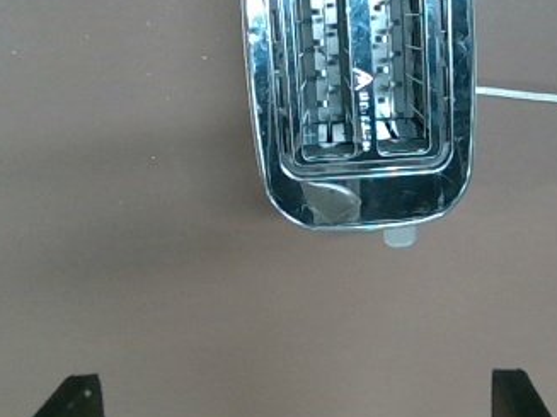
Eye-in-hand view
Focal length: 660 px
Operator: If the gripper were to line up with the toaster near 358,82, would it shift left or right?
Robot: The toaster near 358,82? right.
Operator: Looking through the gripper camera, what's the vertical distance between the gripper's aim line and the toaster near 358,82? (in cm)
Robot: Target offset 6.8 centimetres up.
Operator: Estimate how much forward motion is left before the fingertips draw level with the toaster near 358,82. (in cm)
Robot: Something like 30.1 centimetres.
